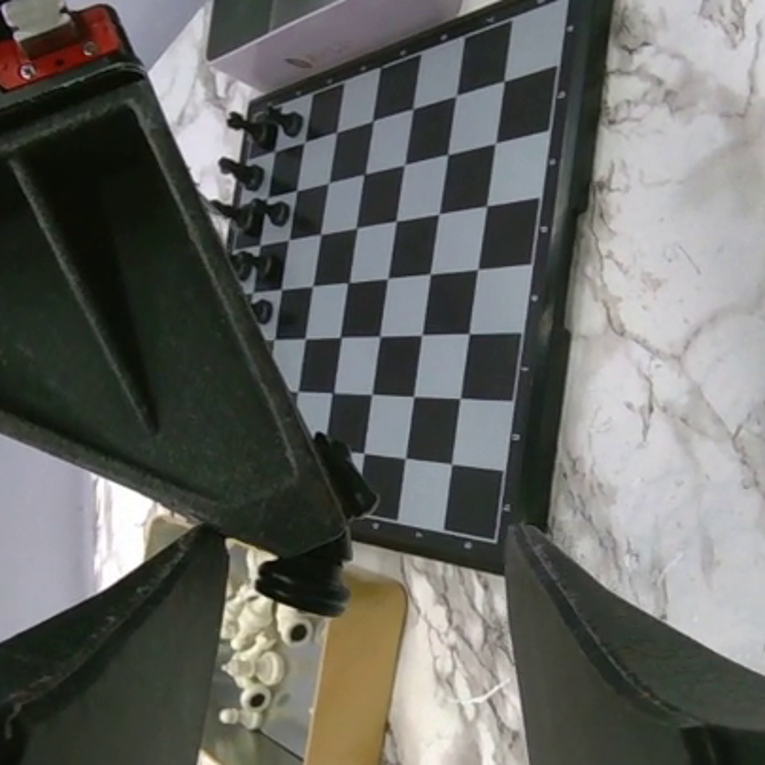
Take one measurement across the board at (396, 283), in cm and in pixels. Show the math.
Physical span ≈ 27.8 cm
Edges: (364, 541), (429, 32)
Span in pixels = sqrt((429 - 364)^2 + (541 - 32)^2) = 513 px
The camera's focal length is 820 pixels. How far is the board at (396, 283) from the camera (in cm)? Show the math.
Distance from the camera = focal length * physical span / span in pixels = 820 * 27.8 / 513 = 44.4 cm
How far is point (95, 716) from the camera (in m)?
0.08
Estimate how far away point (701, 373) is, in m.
0.33
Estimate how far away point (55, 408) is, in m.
0.14
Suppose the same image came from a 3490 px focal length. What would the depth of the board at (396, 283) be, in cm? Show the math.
Distance from the camera = focal length * physical span / span in pixels = 3490 * 27.8 / 513 = 189.1 cm
